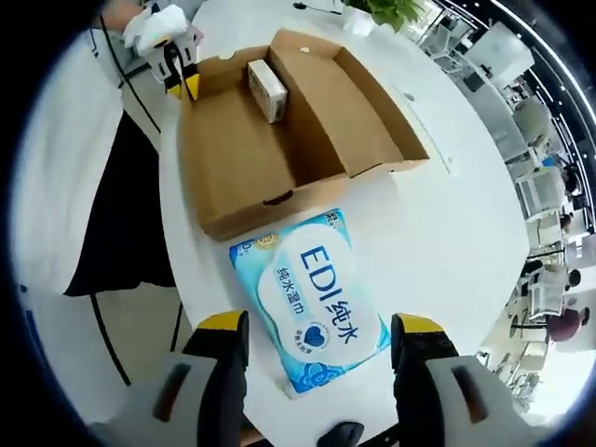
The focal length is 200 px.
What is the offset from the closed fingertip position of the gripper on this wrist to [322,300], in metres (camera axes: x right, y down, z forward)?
(-0.005, -0.006, 0.003)

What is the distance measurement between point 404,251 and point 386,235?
44 millimetres

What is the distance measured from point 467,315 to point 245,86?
67.5 cm

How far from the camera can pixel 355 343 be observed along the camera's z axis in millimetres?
127

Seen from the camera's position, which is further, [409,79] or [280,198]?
[409,79]

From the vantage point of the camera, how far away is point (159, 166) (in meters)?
0.239

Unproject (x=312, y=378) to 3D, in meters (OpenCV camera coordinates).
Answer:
(-0.001, 0.119, 0.123)

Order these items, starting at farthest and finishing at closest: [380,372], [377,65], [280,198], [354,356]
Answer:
[377,65], [380,372], [280,198], [354,356]

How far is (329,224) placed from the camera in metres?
0.153

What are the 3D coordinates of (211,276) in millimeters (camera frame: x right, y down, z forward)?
(-132, 62, 227)

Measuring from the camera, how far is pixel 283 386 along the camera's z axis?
21.0cm

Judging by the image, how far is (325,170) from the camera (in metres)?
0.232

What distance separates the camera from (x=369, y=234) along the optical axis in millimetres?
288

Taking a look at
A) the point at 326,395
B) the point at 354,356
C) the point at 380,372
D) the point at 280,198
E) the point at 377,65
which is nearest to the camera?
the point at 354,356

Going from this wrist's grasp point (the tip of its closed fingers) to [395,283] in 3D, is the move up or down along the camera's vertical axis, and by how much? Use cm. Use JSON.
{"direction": "down", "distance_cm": 3.1}

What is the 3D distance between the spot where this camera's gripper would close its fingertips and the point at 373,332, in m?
0.044

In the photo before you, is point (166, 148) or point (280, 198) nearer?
point (280, 198)

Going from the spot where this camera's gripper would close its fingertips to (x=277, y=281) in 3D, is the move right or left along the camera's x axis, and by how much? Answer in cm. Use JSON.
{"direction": "left", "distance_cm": 3.5}

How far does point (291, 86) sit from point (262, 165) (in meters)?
0.126

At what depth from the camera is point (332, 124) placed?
0.716 ft

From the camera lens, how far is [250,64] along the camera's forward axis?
238 millimetres

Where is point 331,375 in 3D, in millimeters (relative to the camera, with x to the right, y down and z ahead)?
(14, 119, 127)

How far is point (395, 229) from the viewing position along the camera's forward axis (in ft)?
0.989

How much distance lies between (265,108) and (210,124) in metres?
0.098

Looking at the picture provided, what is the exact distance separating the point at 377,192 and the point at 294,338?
10.25 inches

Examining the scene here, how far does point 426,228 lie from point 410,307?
0.145 metres

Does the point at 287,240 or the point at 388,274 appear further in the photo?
the point at 388,274
